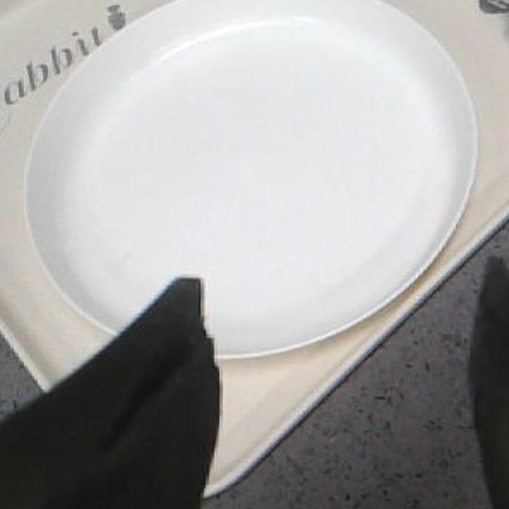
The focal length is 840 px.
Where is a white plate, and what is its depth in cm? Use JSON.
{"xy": [264, 141], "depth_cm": 36.4}
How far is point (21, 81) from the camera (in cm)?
40.1
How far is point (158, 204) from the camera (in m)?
0.351
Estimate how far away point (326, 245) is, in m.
0.332
